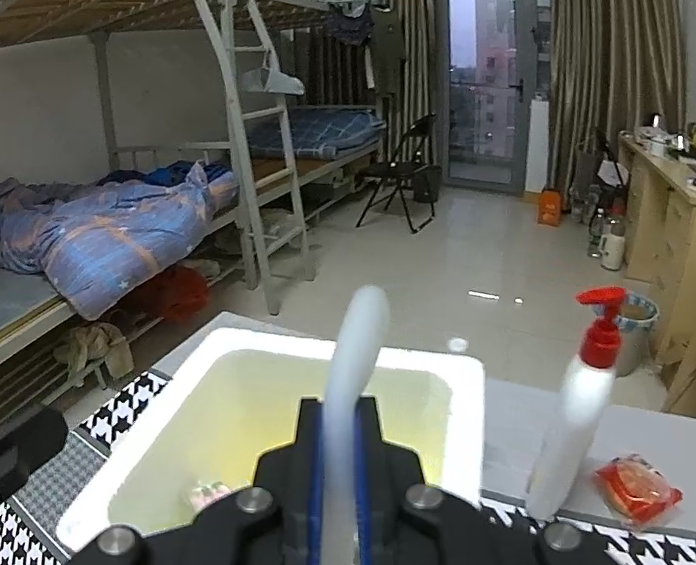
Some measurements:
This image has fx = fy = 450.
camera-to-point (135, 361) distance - 5.6 ft
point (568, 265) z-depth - 8.0 ft
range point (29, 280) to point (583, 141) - 11.9 ft
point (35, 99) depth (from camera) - 5.8 ft
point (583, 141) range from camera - 10.1 ft
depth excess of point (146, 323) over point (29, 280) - 1.4 ft
